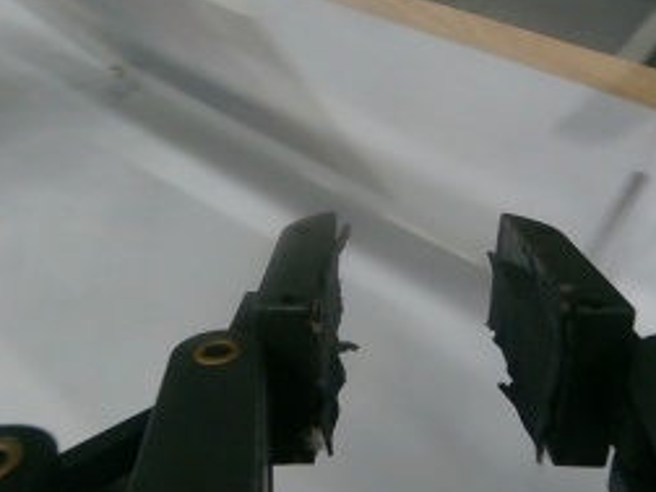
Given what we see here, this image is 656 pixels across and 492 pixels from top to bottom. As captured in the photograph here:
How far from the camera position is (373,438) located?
0.217 metres

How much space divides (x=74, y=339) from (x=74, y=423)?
40mm

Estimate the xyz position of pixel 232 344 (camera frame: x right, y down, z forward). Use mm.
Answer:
(-12, 13, 75)

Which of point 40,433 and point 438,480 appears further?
point 438,480

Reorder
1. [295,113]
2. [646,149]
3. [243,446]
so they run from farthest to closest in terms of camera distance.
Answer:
1. [295,113]
2. [646,149]
3. [243,446]

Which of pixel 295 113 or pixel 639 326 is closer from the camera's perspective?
pixel 639 326

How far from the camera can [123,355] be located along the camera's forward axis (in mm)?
251

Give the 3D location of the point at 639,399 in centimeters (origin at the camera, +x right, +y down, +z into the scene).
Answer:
(3.7, 1.9, 6.6)

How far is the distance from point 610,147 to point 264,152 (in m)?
0.196

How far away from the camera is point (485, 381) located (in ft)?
0.745

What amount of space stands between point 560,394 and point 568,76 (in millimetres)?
360

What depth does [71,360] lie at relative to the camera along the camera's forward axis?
251 millimetres

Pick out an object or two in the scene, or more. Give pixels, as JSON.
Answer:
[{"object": "blurred strip", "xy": [149, 14]}]

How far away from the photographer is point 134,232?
0.296 meters

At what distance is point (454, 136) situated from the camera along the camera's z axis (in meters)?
0.324

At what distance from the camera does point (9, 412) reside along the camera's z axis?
0.238 meters

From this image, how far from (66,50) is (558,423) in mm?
441

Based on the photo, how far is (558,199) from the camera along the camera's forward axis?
0.285m
